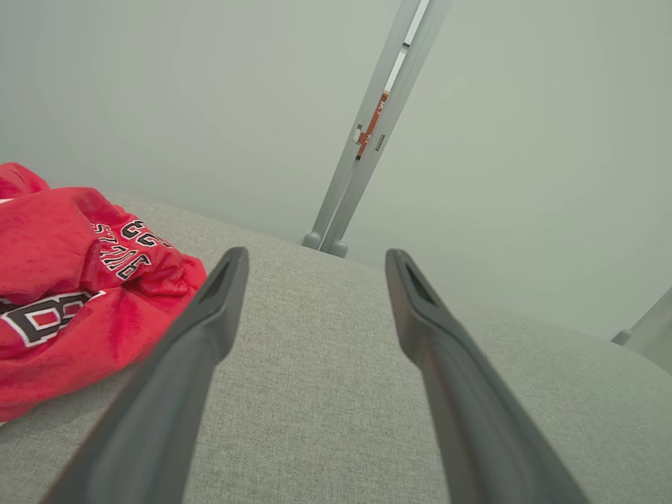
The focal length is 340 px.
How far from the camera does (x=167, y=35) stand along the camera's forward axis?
0.569m

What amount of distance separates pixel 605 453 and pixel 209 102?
0.762 m

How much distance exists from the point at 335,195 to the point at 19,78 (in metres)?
0.668

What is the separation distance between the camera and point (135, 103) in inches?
24.40

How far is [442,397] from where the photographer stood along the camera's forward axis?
0.071 metres

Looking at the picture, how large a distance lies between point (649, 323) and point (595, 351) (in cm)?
75.4

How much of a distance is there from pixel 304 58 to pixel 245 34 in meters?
0.114

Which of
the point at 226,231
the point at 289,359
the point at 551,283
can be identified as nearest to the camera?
the point at 289,359

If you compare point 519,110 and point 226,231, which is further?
point 519,110

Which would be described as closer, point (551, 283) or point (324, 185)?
point (324, 185)

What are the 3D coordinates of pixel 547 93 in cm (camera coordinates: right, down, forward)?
(42.4, -31.9, 69.8)

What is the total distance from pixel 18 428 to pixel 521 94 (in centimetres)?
86.2

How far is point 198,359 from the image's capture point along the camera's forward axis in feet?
0.226

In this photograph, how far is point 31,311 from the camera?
17.3cm

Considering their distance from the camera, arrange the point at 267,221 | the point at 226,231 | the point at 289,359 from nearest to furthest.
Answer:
1. the point at 289,359
2. the point at 226,231
3. the point at 267,221

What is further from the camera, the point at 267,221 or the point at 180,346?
the point at 267,221

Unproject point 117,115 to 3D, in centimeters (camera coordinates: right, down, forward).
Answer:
(-43.5, -27.3, 62.6)

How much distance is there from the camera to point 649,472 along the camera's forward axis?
1.124ft

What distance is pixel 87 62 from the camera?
0.572 m

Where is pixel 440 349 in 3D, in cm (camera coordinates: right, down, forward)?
(2.2, 2.1, 7.6)

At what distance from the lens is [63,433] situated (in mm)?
176

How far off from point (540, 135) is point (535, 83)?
4.28 inches

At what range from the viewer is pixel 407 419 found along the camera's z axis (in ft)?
0.920
